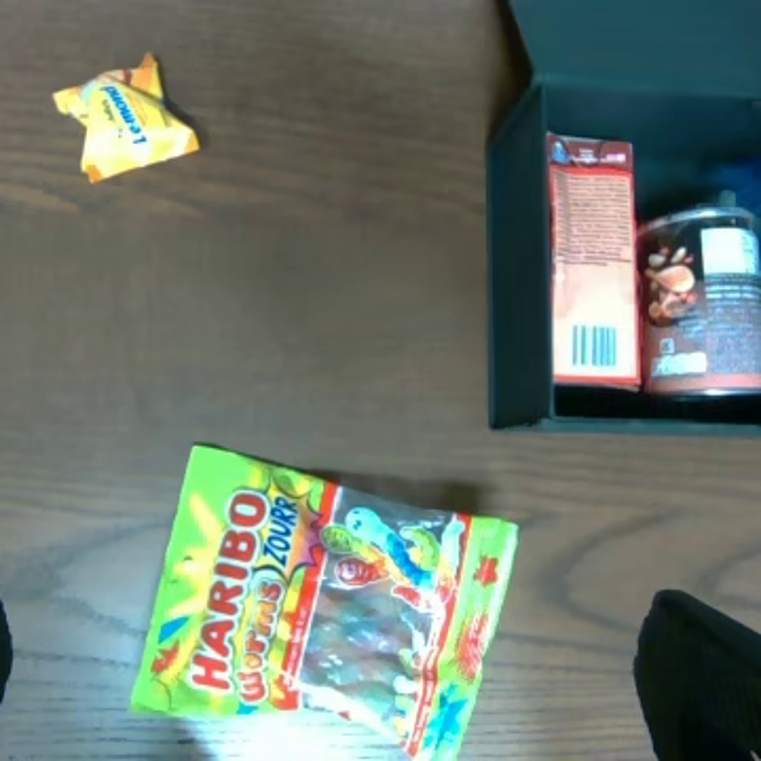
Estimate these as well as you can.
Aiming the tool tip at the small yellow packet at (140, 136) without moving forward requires 10 centimeters left and 3 centimeters up.
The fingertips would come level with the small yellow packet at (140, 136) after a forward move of 33 centimeters.
